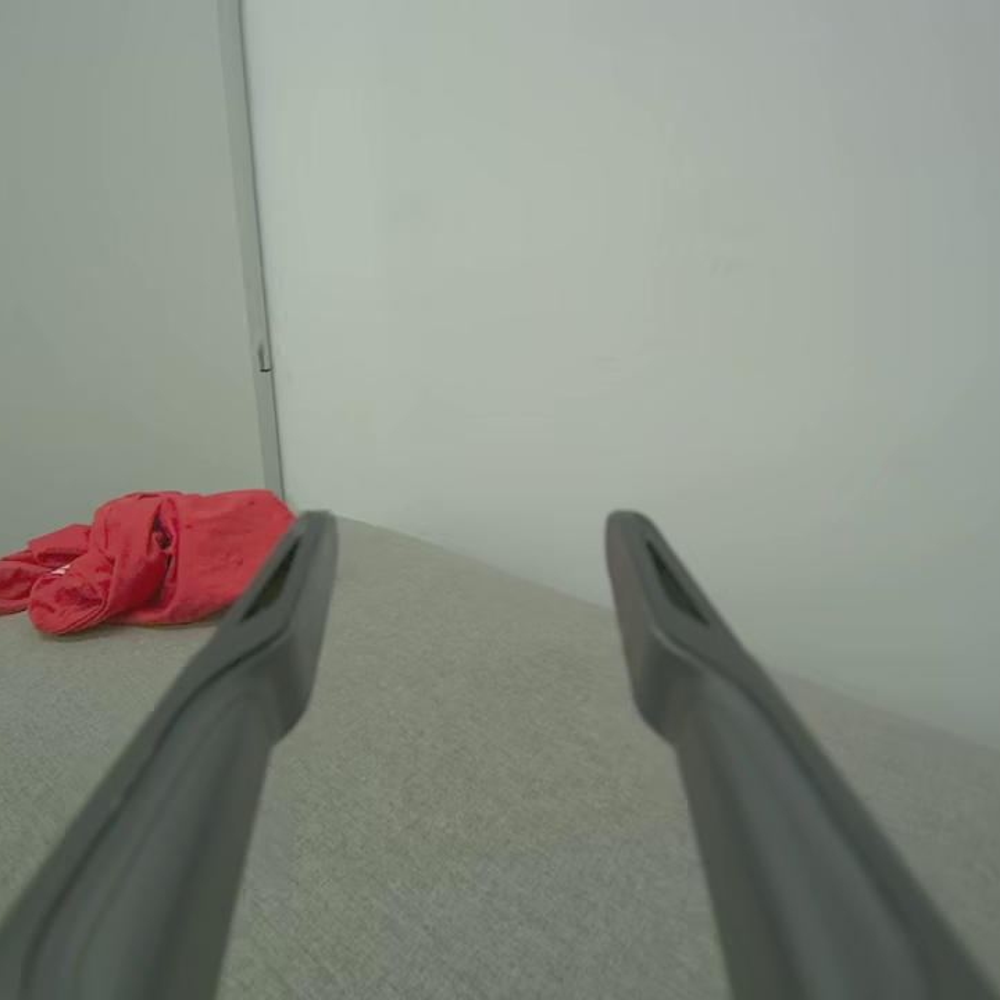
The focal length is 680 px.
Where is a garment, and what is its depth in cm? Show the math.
Pixel: (153, 567)
Edges: (124, 497), (135, 623)
Span in the image = √((135 − 124)² + (623 − 497)²) = 126 px
Actual span ≈ 9.4 cm
Depth = focal length × actual span / span in the image = 680 × 9.4 / 126 = 50.7 cm
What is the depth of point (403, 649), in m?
0.441
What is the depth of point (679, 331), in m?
0.609
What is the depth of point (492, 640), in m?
0.457
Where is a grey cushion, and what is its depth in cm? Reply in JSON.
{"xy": [474, 863], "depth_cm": 28.6}
